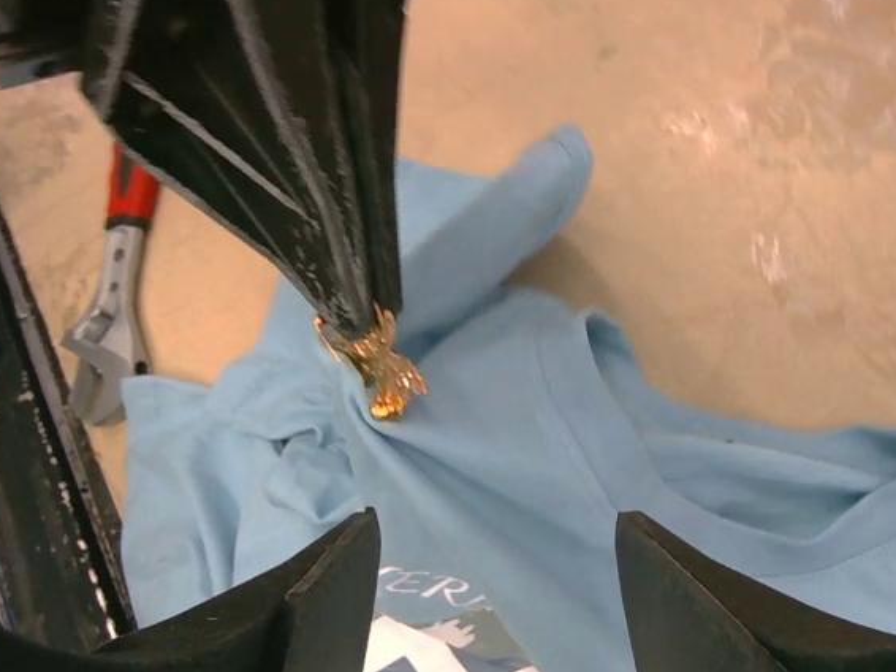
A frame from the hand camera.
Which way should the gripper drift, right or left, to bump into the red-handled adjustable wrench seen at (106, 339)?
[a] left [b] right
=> a
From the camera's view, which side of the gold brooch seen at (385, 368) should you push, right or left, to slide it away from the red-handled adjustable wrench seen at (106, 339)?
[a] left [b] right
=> a
